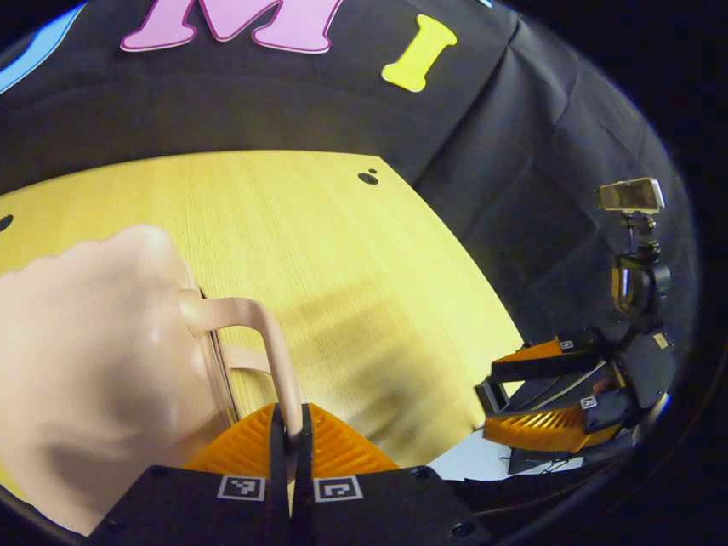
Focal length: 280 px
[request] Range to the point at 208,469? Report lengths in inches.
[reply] 2.3 in
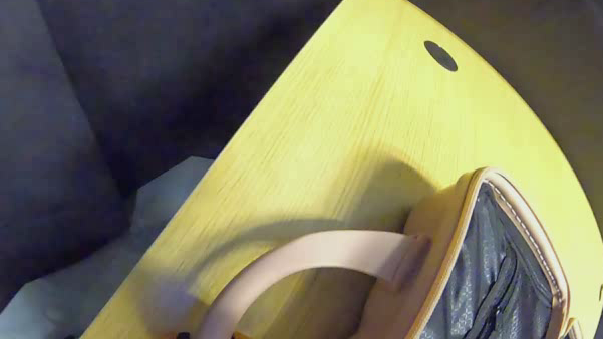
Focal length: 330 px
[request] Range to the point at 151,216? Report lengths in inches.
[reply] 30.2 in
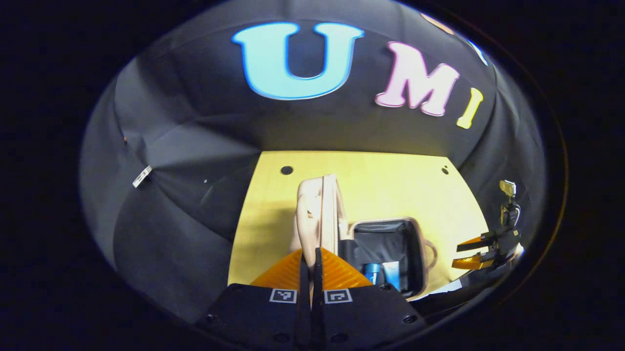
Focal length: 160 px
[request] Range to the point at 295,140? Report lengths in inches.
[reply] 24.8 in
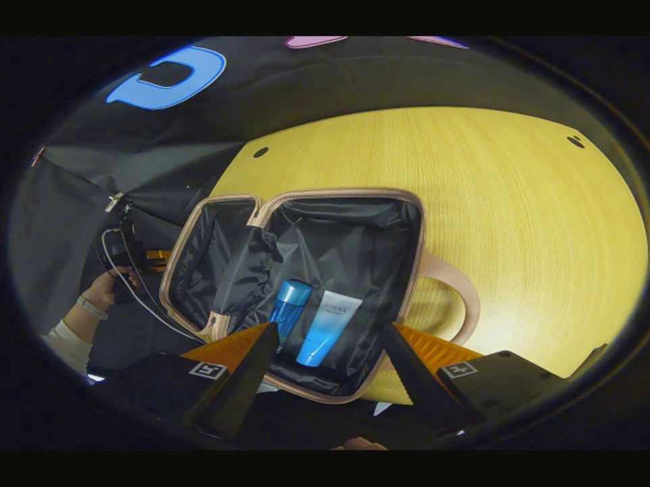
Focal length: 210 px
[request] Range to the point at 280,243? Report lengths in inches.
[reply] 12.6 in
